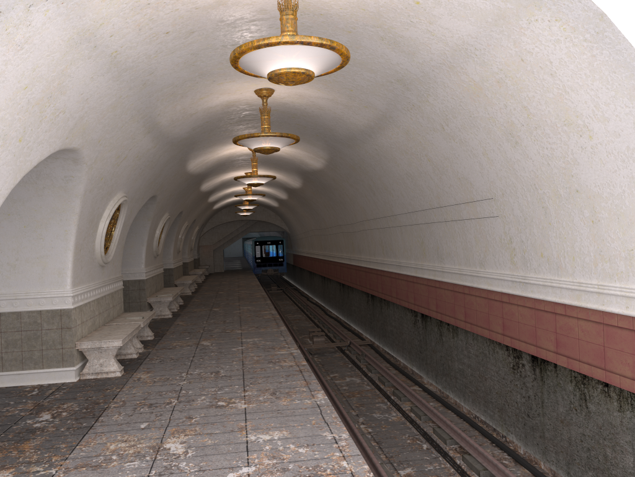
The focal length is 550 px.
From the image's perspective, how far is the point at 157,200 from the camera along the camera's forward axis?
1247 centimetres

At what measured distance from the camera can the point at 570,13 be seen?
3.96 metres

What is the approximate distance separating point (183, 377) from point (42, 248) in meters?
2.53

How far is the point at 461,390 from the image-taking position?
29.0 ft

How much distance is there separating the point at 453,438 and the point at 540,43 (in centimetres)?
502

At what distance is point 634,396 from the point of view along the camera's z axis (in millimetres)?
4946

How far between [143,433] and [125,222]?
5.82 metres

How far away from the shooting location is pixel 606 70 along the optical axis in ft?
13.5

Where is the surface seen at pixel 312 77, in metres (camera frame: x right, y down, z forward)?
(-0.04, -1.34, 4.60)

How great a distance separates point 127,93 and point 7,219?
100 inches

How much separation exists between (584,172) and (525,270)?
179 cm

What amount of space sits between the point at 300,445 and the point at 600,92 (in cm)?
377

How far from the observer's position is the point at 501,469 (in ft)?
19.6

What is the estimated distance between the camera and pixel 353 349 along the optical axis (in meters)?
13.4

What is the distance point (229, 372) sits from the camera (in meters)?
7.44

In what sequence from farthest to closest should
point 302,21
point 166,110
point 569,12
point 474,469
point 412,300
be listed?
point 412,300 → point 166,110 → point 474,469 → point 302,21 → point 569,12

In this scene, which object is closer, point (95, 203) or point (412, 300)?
point (95, 203)

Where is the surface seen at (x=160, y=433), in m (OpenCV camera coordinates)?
(-1.47, 1.82, 5.14)

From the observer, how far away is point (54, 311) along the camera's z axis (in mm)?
7308

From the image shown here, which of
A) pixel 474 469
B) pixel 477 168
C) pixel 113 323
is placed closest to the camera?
pixel 474 469

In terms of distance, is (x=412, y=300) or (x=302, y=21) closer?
(x=302, y=21)

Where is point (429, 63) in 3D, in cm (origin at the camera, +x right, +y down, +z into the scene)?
(118, -185, 582)

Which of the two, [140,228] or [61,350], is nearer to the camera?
[61,350]
